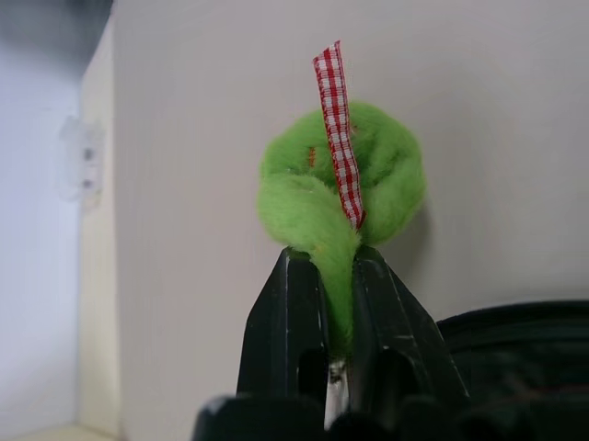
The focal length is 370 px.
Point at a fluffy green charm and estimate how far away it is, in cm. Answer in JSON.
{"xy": [299, 206], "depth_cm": 8.5}
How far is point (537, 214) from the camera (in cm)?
11.4
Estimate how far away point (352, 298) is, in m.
0.075
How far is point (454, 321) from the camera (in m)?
0.122
